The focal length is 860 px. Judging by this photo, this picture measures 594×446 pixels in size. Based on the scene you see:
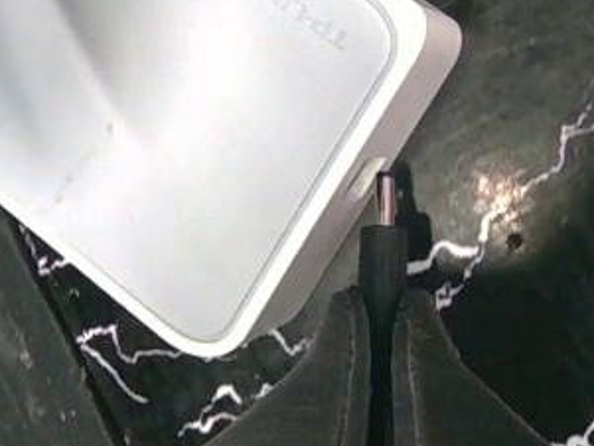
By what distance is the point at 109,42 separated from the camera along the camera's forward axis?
0.477ft

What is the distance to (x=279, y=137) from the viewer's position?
0.13 meters

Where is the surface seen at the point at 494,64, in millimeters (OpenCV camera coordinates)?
(33, -27, 141)

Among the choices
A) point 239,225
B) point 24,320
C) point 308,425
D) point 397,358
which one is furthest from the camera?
point 24,320

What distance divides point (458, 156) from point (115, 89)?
0.06 meters

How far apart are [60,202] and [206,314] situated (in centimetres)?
3.3

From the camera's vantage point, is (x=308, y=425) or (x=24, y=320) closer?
(x=308, y=425)

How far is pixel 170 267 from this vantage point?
14.5 cm

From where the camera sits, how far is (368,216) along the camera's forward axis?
6.02 inches

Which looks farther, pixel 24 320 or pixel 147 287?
pixel 24 320

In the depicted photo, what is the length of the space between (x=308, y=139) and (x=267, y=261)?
2.1 centimetres

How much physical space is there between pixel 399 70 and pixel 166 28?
4.0 centimetres

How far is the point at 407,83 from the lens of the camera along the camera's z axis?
128 mm

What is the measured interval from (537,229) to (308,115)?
4.3 cm

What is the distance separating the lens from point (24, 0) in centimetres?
15.1

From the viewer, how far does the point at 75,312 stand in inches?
7.18

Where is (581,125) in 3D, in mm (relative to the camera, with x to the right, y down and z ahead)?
(47, -16, 136)

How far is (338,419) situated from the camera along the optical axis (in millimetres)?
90

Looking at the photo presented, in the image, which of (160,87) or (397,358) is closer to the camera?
(397,358)

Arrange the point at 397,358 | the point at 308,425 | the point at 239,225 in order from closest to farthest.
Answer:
the point at 308,425 < the point at 397,358 < the point at 239,225

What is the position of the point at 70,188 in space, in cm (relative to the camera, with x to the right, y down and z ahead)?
(-3.8, -0.6, 15.1)

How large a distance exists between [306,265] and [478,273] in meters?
0.03

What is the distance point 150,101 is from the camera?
14.3 centimetres
